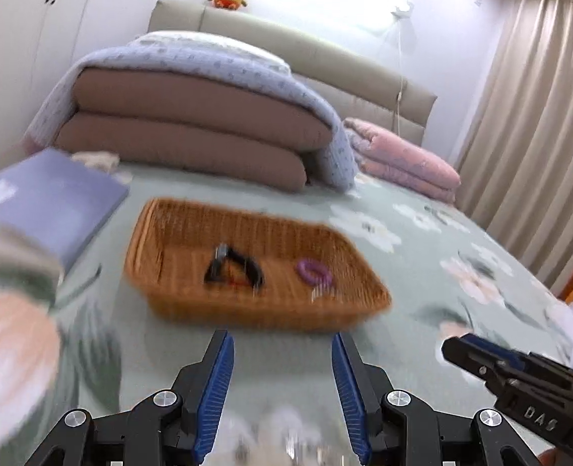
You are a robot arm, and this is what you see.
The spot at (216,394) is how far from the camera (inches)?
3.4 in

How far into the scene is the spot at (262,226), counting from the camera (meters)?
0.426 m

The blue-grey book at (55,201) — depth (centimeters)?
33.1 cm

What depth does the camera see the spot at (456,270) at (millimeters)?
681 mm

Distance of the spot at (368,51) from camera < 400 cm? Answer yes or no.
Yes

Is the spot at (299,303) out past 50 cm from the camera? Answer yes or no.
No

